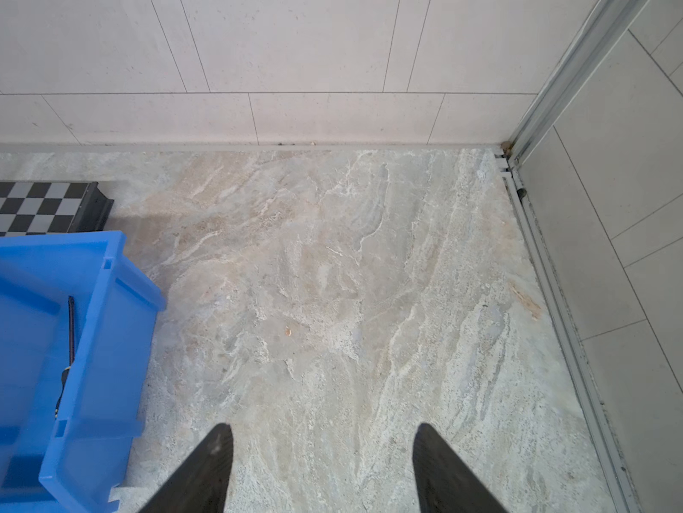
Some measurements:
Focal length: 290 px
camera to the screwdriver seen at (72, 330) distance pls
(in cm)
Roughly 33.4 centimeters

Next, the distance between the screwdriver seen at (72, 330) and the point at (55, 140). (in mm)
Roughly 344 millimeters

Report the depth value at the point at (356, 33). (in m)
Roughly 0.397 meters

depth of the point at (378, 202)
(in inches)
Roughly 18.2 inches

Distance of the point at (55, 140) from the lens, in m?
Roughly 0.469 meters

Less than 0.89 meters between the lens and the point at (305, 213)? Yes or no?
Yes

